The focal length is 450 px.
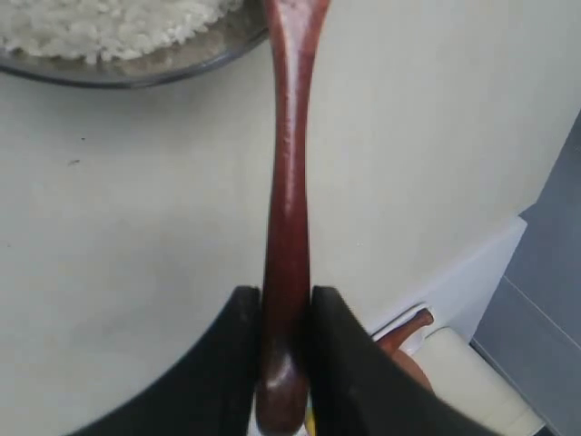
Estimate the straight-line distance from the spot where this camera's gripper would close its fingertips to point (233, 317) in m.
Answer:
0.03

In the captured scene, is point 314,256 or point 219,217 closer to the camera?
point 219,217

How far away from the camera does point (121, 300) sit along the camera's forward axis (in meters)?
0.28

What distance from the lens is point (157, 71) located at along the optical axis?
0.13 metres

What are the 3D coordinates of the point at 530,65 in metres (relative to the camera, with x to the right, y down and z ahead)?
(0.203, -0.112, 0.380)

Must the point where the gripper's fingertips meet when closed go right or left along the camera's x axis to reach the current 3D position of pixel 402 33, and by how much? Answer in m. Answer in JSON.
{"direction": "right", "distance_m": 0.068}

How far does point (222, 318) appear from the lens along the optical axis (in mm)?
96

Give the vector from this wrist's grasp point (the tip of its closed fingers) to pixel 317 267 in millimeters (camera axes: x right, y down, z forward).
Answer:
(26, 29, 283)

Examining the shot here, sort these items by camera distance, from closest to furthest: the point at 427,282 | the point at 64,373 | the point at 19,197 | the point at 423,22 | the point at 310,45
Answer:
the point at 310,45
the point at 19,197
the point at 423,22
the point at 64,373
the point at 427,282

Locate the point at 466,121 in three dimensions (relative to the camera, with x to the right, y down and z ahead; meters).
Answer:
(0.149, -0.066, 0.380)

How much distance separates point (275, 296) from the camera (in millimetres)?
104

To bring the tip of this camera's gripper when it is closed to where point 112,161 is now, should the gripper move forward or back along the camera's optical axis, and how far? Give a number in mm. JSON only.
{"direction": "forward", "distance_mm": 94}

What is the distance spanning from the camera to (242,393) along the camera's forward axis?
84 mm

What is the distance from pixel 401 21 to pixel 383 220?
0.20 m

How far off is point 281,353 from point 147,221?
0.554 feet

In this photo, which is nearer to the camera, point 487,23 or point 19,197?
point 19,197

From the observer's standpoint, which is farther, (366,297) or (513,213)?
(513,213)

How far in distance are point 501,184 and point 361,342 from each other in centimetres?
49.5

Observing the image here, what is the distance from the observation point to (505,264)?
0.74 meters

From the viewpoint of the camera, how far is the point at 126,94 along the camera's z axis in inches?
7.73

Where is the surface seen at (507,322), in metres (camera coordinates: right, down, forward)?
(0.813, 0.459, 1.681)

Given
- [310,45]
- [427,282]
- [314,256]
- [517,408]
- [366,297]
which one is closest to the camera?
[310,45]

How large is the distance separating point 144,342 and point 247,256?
0.10 metres

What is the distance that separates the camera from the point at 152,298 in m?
0.30

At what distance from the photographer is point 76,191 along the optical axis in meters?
0.21

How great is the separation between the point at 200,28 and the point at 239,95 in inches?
3.75

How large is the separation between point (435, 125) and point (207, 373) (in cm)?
32.3
